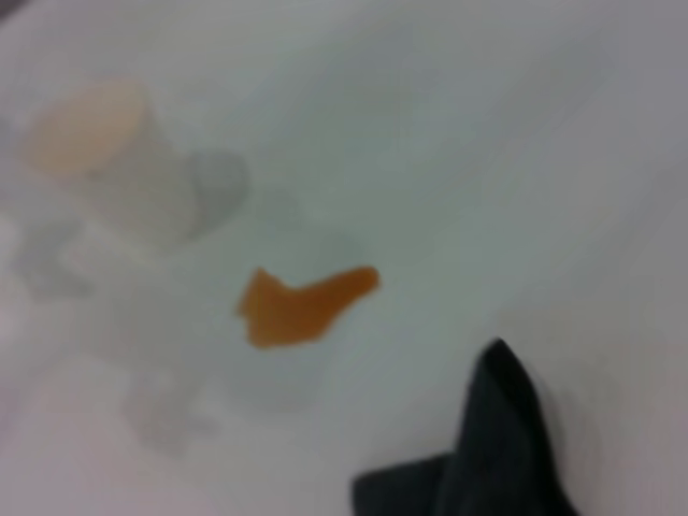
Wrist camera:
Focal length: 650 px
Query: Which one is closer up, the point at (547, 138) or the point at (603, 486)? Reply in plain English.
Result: It looks like the point at (603, 486) is nearer.
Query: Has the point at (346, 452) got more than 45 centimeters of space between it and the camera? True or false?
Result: false
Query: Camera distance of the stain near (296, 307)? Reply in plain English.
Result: The depth is 32.7 centimeters.
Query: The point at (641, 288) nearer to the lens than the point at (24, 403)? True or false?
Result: true
